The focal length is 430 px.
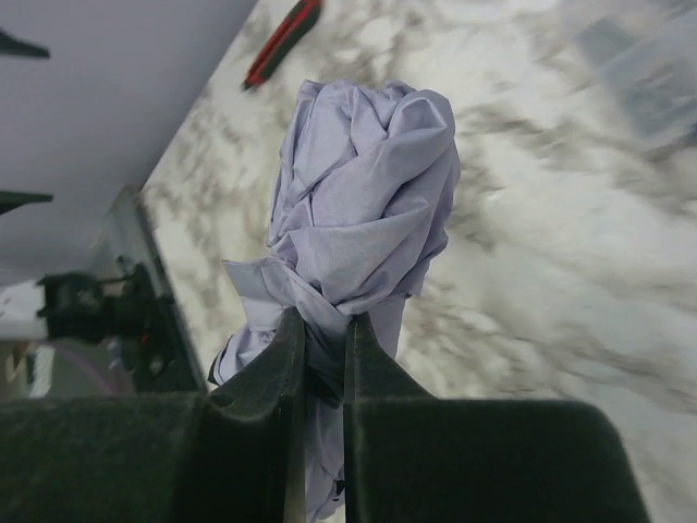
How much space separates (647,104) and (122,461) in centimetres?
35.7

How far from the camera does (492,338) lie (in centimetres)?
34.2

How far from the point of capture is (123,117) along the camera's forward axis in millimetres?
721

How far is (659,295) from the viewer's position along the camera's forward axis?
27.9 centimetres

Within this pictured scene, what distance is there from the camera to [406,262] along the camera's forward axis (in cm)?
13.4

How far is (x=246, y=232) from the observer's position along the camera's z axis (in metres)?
0.565

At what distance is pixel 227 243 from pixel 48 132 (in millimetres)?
381

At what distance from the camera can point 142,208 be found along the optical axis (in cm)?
77.4

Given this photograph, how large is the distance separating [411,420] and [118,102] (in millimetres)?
824

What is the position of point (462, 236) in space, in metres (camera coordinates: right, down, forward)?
(0.097, -0.023, 0.374)

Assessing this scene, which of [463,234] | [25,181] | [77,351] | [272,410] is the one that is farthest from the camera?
[77,351]

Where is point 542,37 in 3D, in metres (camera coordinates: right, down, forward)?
(0.162, -0.192, 0.359)

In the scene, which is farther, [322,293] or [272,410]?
[322,293]

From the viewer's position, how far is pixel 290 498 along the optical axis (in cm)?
8.1

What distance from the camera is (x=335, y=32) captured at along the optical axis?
52.3 cm

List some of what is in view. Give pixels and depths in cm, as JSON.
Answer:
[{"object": "umbrella", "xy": [365, 207], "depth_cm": 12.9}]

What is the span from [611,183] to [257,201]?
0.403m

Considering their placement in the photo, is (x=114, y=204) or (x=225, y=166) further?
(x=114, y=204)
